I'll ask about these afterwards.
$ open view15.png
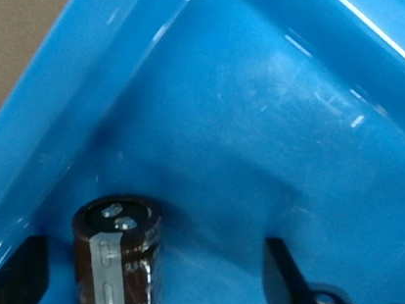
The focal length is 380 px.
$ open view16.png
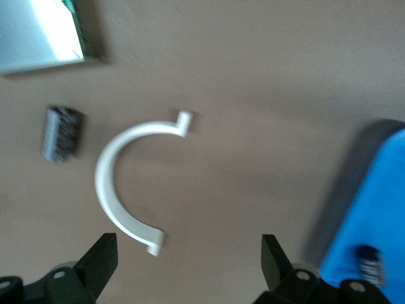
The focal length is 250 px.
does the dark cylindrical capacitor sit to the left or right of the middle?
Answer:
left
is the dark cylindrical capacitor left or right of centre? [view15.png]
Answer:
left
